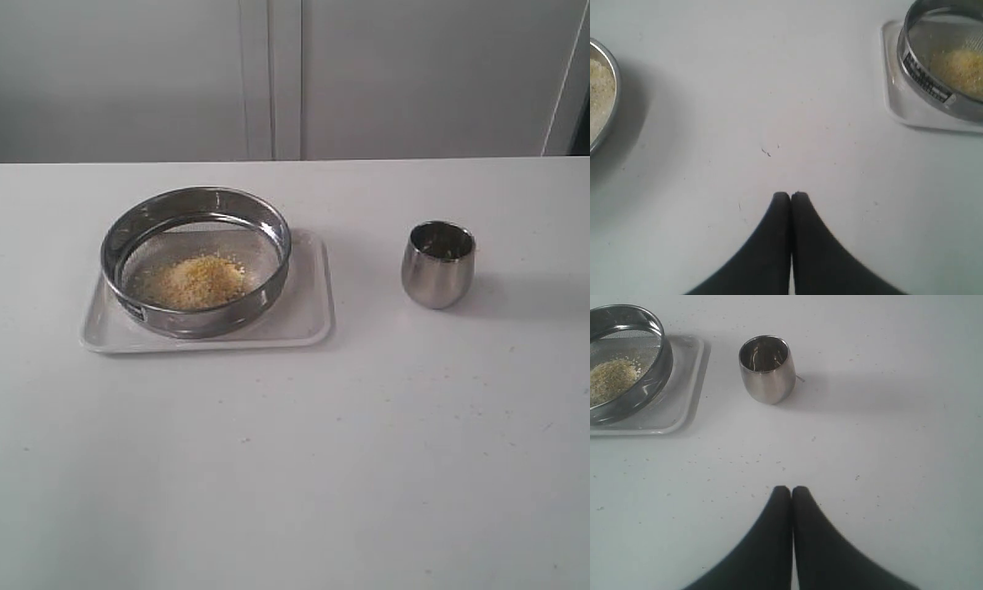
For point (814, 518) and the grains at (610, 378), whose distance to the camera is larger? the grains at (610, 378)
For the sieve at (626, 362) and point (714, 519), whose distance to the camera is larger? the sieve at (626, 362)
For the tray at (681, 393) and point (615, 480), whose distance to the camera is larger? the tray at (681, 393)
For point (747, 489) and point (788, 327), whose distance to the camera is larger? point (788, 327)
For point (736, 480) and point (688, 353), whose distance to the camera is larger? point (688, 353)
